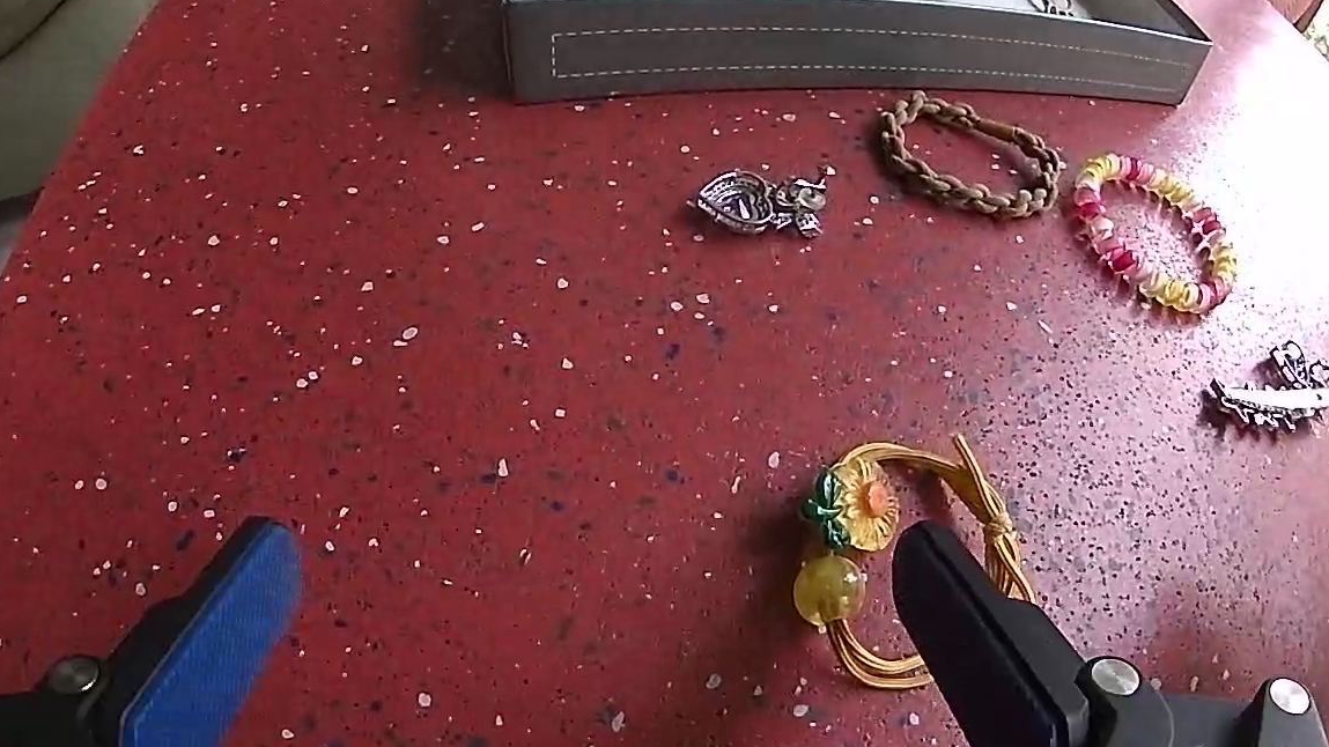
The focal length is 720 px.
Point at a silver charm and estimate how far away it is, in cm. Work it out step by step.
Location: (745, 202)
Edges: (696, 197), (822, 209)
Span in the image = sqrt((822 - 696)**2 + (209 - 197)**2) = 127 px
Real span ~ 3.3 cm
Distance from the camera = focal length * real span / span in the image = 720 * 3.3 / 127 = 18.7 cm
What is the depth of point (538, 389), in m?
0.154
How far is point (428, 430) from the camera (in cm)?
14.9
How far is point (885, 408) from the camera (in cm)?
15.1
